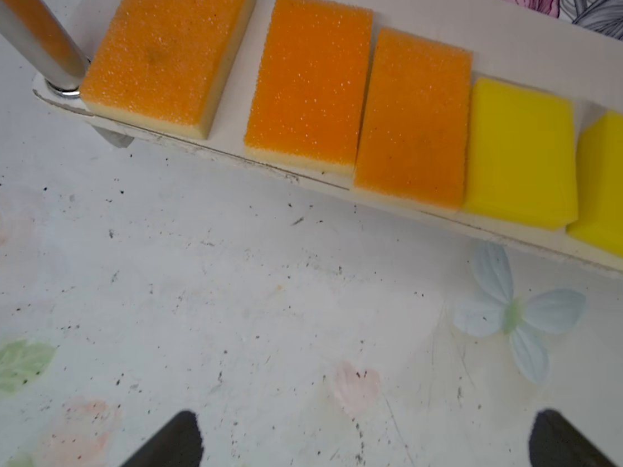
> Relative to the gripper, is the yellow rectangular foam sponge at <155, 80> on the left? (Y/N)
Y
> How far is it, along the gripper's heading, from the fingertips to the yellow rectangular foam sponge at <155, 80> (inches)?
6.6
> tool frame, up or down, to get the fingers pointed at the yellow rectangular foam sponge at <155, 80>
up
